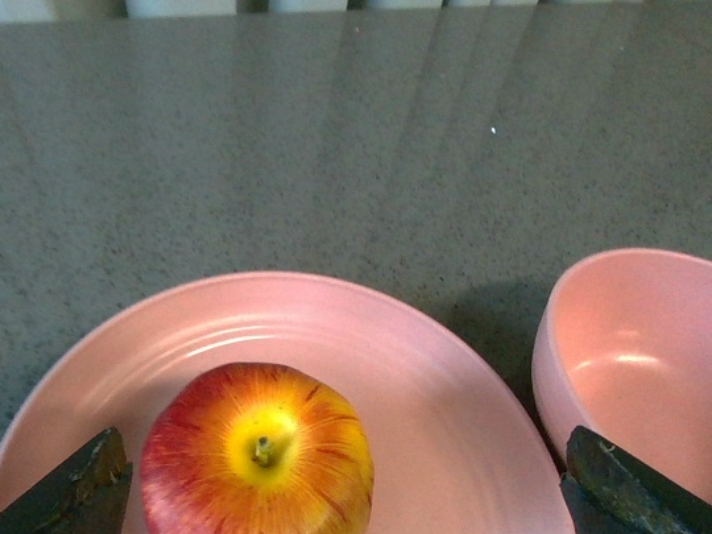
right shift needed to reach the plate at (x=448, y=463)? yes
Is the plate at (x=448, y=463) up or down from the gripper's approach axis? down
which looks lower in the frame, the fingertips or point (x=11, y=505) point (x=11, y=505)
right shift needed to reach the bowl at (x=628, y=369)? yes
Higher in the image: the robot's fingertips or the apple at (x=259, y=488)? the robot's fingertips
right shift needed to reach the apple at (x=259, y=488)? no
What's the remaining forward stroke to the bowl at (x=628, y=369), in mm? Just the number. 133
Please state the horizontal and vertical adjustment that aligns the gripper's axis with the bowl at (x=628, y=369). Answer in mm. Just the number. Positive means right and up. (157, -78)
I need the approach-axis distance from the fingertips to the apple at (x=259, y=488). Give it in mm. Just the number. 18
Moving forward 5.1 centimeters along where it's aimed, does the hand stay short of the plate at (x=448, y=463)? yes
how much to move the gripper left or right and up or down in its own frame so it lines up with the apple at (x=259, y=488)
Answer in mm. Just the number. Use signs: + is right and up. (-17, -34)
